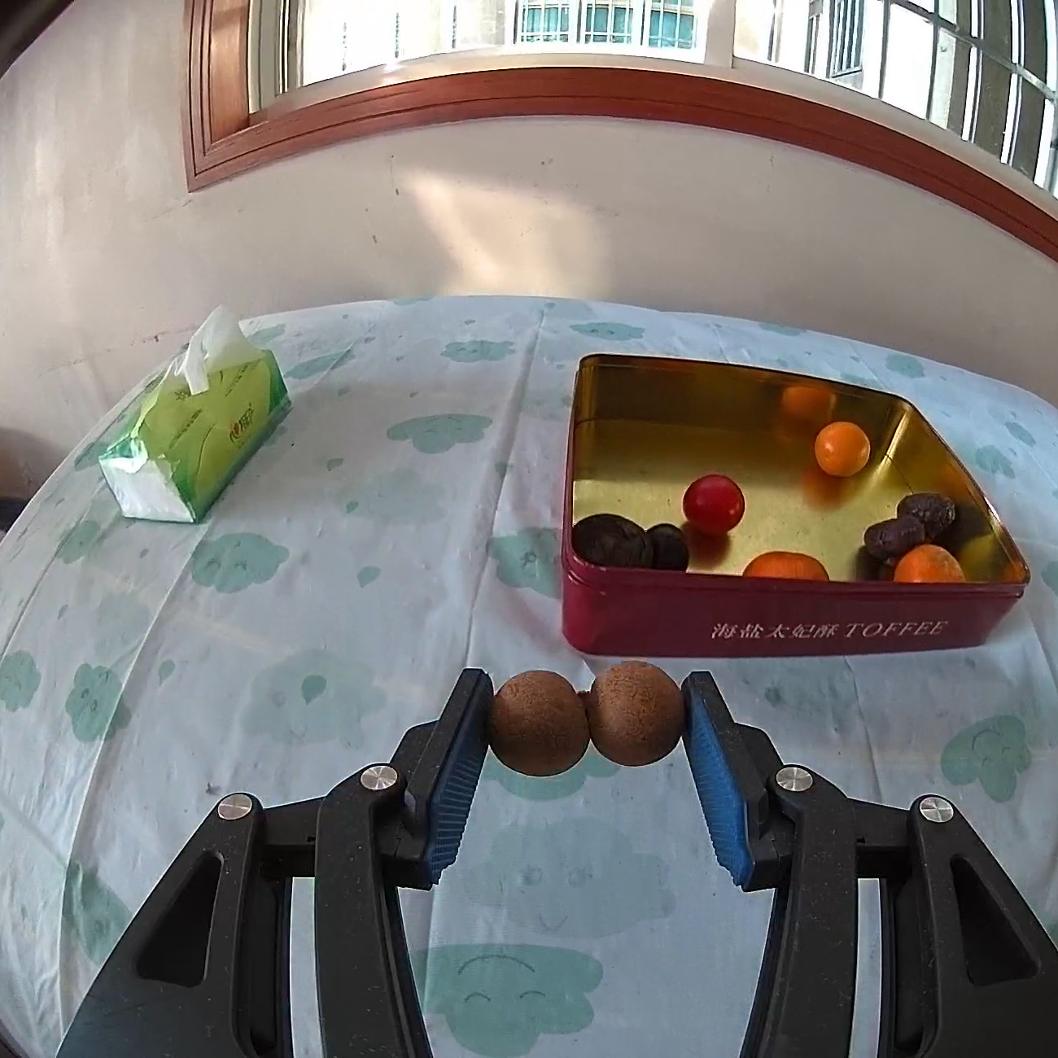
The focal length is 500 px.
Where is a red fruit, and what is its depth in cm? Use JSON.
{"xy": [714, 503], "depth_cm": 23.9}
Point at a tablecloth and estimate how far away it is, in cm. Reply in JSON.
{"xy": [387, 570], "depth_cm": 23.0}
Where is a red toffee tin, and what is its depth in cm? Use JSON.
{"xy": [786, 627], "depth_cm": 18.9}
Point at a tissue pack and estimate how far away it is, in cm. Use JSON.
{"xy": [196, 435], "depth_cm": 23.5}
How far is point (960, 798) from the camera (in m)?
0.153
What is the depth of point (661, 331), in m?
0.443
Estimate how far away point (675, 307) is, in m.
0.590
